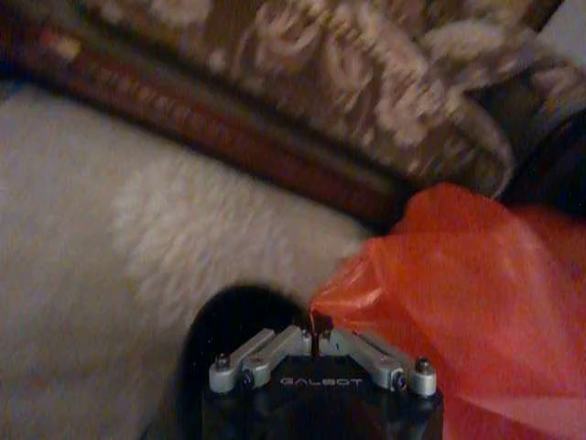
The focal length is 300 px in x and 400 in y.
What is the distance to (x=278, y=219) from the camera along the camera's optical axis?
929mm

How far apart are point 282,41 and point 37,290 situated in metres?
0.558

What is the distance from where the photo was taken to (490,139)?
958 mm

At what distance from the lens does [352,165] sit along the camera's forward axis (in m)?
0.947

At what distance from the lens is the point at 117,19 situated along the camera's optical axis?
543mm

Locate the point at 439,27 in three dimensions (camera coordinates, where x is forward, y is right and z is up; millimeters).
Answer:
(1256, 602, 618)

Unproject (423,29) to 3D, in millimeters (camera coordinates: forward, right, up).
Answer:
(1339, 567, 653)

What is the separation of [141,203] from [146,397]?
34.1 centimetres

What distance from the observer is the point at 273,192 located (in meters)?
0.989

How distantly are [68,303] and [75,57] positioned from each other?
390 mm

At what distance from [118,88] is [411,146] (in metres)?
0.744

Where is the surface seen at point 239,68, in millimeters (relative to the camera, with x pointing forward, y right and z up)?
(624, -122, 243)

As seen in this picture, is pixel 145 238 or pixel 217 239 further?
pixel 217 239

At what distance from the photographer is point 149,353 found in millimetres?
525

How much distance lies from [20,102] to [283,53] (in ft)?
1.943

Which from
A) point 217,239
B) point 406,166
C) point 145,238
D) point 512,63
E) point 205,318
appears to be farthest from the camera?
point 512,63

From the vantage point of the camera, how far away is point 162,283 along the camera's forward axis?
2.001ft

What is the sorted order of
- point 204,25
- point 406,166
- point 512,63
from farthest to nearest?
point 512,63 → point 406,166 → point 204,25

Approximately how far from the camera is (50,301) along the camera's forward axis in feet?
1.601

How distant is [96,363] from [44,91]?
553 millimetres

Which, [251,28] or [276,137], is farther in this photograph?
[276,137]

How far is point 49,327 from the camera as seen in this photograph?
0.468m
